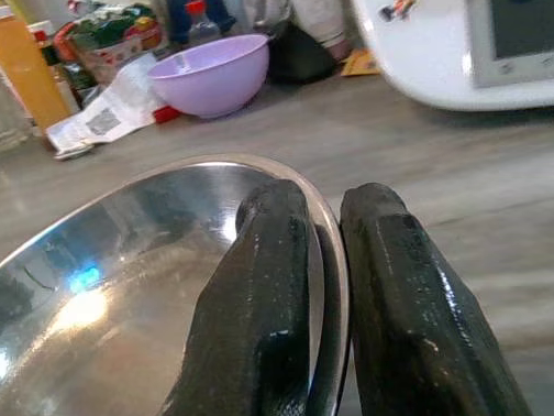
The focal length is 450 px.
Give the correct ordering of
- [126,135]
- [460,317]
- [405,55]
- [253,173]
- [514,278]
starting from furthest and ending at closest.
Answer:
[126,135], [405,55], [514,278], [253,173], [460,317]

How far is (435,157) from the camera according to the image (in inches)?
11.41

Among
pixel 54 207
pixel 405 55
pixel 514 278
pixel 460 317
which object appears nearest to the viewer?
pixel 460 317

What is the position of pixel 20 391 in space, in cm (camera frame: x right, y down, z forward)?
(-9.5, 6.8, 16.9)

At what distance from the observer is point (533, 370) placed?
0.15 m

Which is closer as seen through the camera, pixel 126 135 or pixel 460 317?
pixel 460 317

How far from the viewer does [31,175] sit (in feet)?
1.61

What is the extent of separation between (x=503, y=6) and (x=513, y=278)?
0.648ft

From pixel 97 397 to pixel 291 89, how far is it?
405 millimetres

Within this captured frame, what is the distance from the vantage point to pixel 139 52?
540 mm

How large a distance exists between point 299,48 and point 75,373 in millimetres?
419

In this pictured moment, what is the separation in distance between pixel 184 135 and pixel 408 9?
0.26 metres

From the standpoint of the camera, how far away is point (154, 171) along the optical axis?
185mm

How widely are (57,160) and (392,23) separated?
39.0 cm

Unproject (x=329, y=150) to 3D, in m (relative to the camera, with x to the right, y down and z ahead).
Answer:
(0.041, -0.045, 0.343)

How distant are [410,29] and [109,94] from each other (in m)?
0.38

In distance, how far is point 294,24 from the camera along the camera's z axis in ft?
1.64

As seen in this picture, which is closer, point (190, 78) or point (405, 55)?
point (405, 55)

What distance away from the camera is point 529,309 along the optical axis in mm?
171

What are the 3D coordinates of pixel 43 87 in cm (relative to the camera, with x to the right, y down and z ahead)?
(-27.4, -14.2, 52.4)

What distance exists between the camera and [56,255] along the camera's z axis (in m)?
0.19

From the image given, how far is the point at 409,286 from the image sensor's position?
0.213 feet

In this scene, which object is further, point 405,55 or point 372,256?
point 405,55
